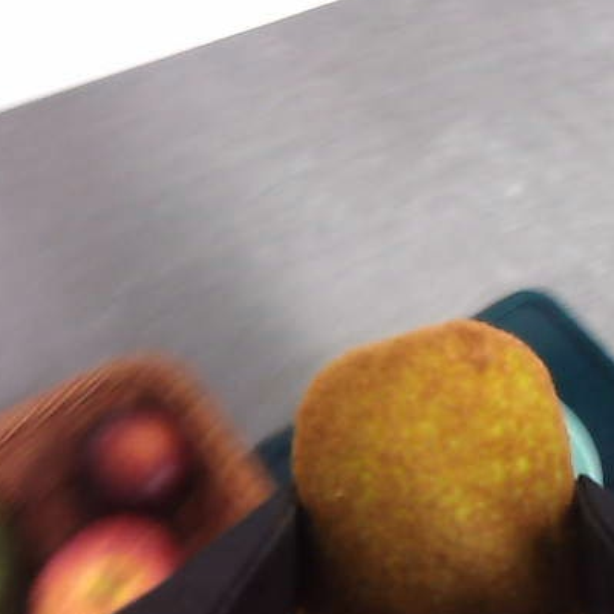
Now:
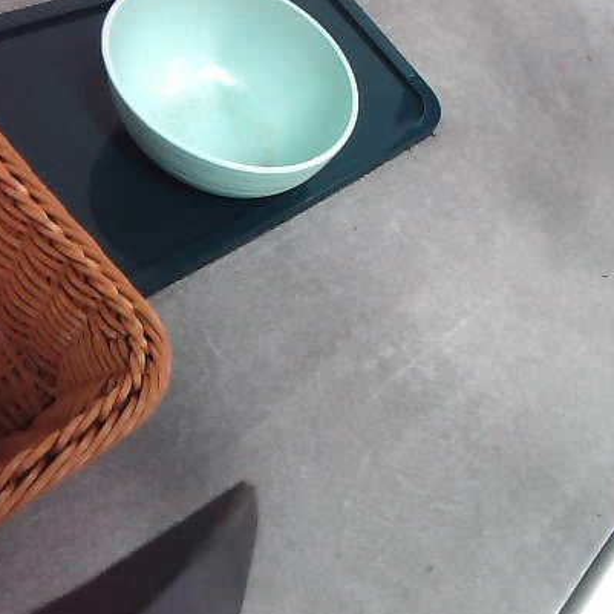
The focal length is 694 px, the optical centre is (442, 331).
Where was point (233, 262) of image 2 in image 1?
out of view
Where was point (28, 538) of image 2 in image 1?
out of view
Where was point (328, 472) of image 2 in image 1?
out of view
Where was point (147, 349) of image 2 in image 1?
out of view
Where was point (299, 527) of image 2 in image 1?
out of view
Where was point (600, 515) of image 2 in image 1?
out of view
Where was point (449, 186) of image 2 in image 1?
out of view
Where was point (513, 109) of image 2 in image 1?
out of view
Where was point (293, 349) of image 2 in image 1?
out of view
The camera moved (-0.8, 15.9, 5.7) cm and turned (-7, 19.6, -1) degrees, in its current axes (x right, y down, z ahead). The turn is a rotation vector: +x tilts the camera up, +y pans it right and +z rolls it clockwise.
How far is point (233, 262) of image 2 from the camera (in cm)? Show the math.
In image 1: out of view, so can't triangulate
Depth by eye ~ 36.0 cm
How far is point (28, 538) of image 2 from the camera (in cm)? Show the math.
In image 1: out of view, so can't triangulate
Depth by eye ~ 27.1 cm
